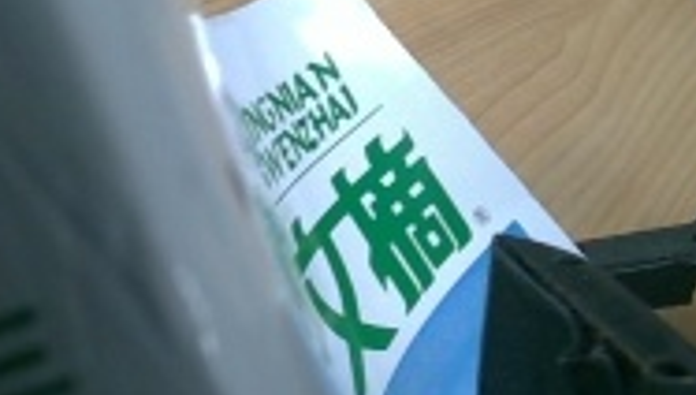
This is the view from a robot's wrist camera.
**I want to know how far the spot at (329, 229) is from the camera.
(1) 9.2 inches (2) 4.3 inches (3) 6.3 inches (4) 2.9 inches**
3

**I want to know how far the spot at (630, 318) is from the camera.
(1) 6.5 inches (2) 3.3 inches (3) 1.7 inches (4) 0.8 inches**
2

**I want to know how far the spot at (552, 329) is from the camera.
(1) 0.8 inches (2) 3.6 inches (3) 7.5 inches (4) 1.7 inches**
2

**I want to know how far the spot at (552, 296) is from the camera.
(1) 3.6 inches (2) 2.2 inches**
1

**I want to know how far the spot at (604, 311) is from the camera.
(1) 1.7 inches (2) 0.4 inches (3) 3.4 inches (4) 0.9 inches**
3

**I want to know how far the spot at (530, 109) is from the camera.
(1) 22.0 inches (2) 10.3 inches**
2

